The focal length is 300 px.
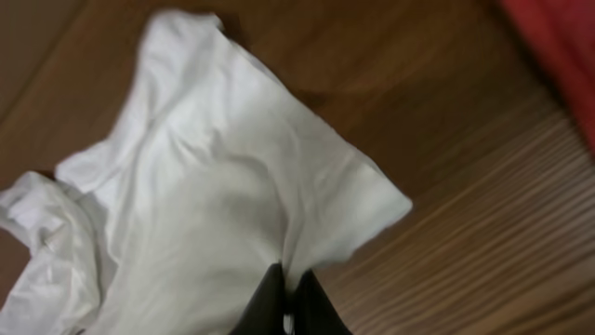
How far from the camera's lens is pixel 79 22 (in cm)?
42.5

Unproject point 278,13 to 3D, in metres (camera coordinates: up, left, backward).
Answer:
(0.172, 0.018, -0.337)

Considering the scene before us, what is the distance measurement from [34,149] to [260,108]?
392 mm

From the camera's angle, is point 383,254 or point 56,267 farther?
point 56,267

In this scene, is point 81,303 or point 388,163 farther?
point 81,303

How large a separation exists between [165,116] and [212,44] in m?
0.102

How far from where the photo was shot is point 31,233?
43.5cm

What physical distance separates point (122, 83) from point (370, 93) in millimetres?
329

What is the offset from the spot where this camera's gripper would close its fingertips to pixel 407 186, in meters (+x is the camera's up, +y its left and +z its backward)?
(0.015, -0.114, -0.209)

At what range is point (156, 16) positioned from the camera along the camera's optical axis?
1.264 ft

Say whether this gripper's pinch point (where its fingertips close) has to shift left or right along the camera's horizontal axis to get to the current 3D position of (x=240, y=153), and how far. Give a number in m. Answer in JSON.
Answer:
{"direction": "left", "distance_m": 0.060}

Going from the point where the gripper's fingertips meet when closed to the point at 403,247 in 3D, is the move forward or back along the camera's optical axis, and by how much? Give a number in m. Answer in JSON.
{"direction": "forward", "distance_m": 0.213}

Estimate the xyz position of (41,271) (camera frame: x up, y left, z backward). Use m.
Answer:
(-0.150, 0.363, -0.428)

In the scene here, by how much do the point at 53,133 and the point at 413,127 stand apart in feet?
1.657

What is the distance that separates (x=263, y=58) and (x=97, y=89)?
0.255m

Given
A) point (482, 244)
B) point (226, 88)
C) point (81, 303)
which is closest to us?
point (482, 244)

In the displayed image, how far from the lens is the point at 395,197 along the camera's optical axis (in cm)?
30.7

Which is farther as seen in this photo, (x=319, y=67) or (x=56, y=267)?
(x=56, y=267)

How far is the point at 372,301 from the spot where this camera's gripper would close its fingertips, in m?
0.262

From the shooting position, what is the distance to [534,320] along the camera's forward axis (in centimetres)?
27.5

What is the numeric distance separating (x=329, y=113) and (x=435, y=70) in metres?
0.111

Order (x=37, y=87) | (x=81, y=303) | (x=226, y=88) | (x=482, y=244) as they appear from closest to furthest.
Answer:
(x=482, y=244) < (x=226, y=88) < (x=81, y=303) < (x=37, y=87)

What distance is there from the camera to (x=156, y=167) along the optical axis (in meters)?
0.368

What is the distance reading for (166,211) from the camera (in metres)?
0.365

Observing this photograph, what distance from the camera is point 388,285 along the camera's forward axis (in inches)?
12.34

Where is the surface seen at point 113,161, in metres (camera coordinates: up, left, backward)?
(0.007, 0.238, -0.394)

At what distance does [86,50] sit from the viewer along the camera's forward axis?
16.66 inches
